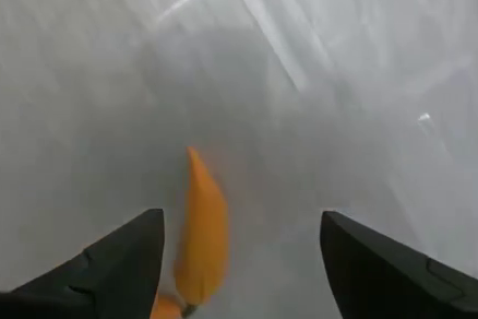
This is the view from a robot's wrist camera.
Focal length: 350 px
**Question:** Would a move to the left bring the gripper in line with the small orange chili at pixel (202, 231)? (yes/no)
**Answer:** Yes

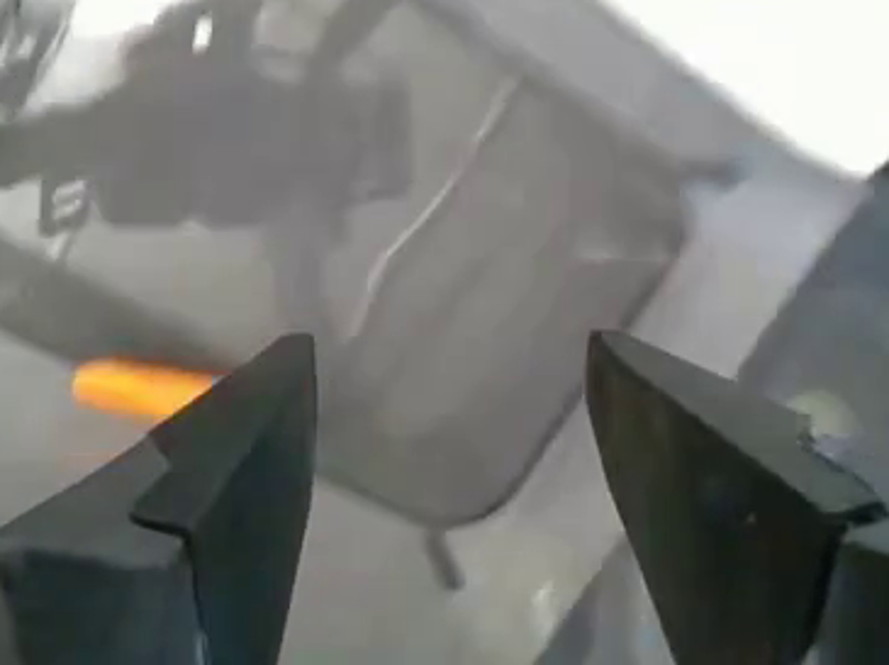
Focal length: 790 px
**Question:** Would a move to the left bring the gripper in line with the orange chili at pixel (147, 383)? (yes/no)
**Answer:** Yes

